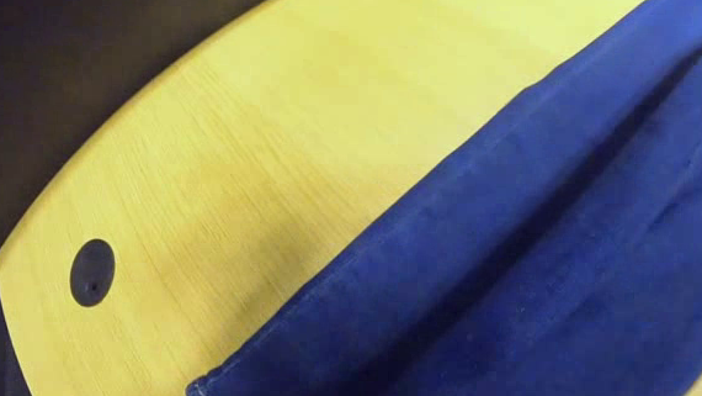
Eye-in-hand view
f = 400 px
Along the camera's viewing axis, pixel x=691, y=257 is 5.9 in out.
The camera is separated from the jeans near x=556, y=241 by 6.6 in.
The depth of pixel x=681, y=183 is 6.6 in.
